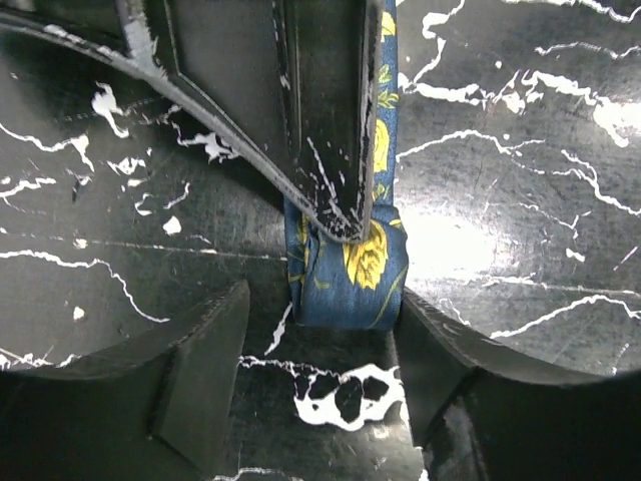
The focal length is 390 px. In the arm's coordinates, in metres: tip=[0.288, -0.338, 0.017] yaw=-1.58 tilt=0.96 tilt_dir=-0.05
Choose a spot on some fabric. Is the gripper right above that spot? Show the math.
Fabric: at (346, 286)
Spot straight below the gripper: (316, 294)
Offset right in the picture ~ 0.009 m
Offset up in the picture ~ 0.003 m
Picture right, in the arm's axes = (cos(yaw), sin(yaw)) = (cos(-1.58), sin(-1.58)) = (-0.009, -1.000)
Picture up, in the arm's axes = (-sin(yaw), cos(yaw)) = (1.000, -0.009)
Move = offset right * picture right + offset up * picture up = 0.009 * (-0.009, -1.000) + 0.003 * (1.000, -0.009) = (0.003, -0.009) m
Target = tip + move = (0.288, -0.338) + (0.003, -0.009) = (0.291, -0.347) m
Length of the move = sqrt(0.003**2 + (-0.009)**2) = 0.009 m
Lined up (within 0.02 m)? 0.009 < 0.02, so yes
